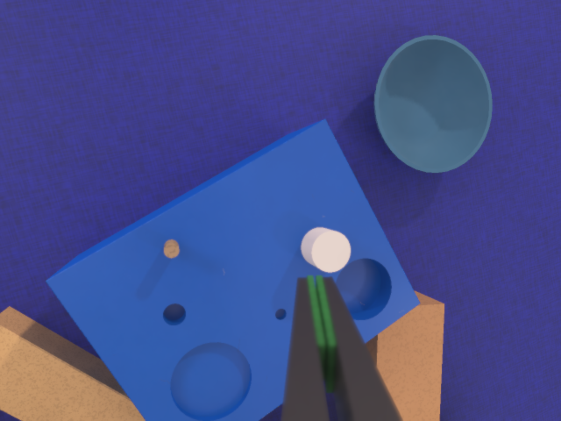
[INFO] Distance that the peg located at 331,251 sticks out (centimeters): 1.9
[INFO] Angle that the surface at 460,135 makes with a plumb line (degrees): 38
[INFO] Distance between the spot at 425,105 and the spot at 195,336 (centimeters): 25.6
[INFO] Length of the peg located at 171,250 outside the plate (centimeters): 1.4
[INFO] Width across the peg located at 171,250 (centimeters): 0.8
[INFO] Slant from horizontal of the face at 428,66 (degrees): 43
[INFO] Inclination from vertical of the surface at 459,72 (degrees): 35
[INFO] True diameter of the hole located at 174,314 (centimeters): 1.2
